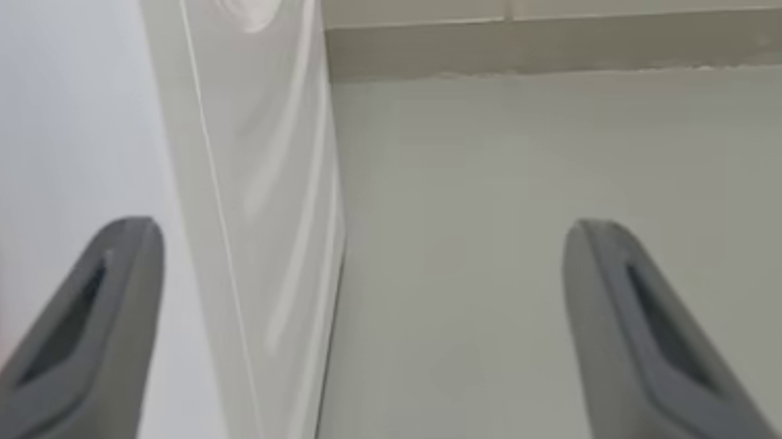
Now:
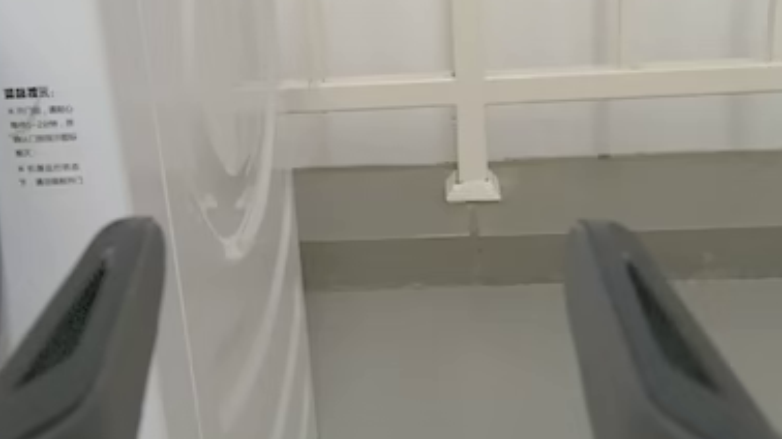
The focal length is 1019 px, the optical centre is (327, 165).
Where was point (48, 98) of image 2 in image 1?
out of view
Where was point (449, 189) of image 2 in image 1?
out of view
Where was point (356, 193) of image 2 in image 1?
out of view
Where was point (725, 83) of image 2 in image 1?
out of view
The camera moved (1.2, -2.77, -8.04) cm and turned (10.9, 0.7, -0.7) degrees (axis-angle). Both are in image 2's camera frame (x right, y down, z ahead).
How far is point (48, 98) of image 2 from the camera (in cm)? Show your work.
Same point in image 1: out of view, so can't triangulate
Depth by eye ≈ 43.3 cm
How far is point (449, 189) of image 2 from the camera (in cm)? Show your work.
Same point in image 1: out of view, so can't triangulate
Depth by eye ≈ 138.3 cm
